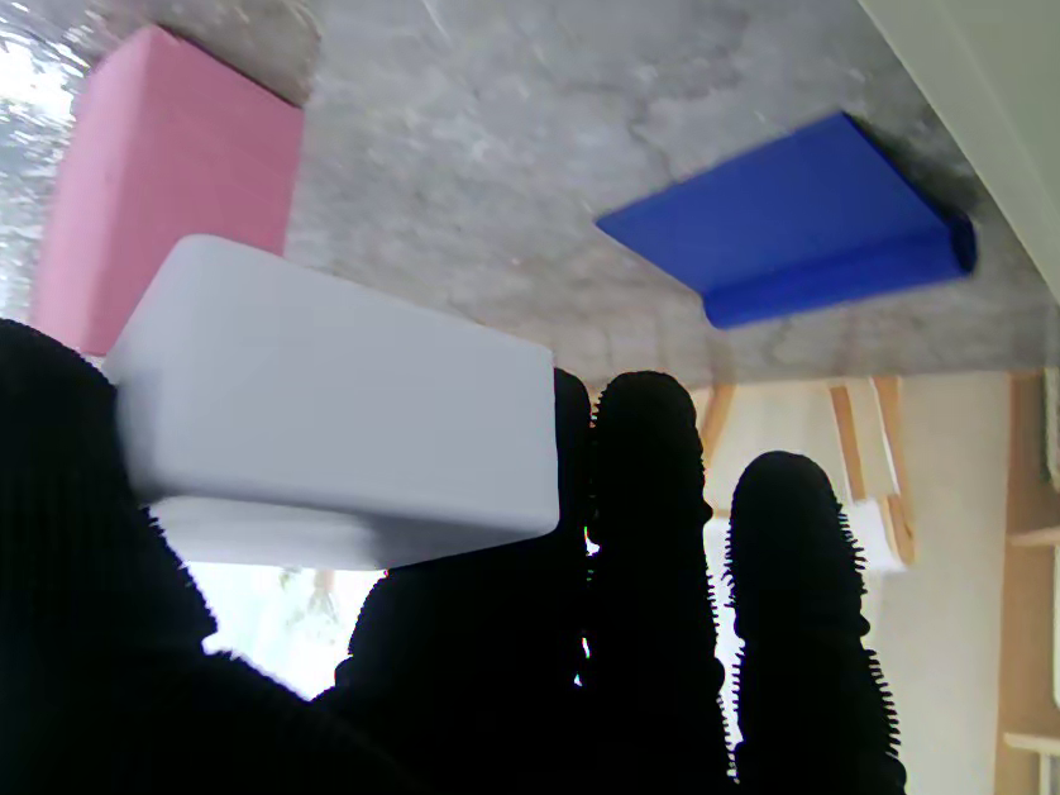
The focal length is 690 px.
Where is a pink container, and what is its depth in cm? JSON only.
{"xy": [187, 136], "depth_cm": 21.4}
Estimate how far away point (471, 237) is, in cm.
33.6
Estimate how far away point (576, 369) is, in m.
0.56
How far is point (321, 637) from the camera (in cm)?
77.5
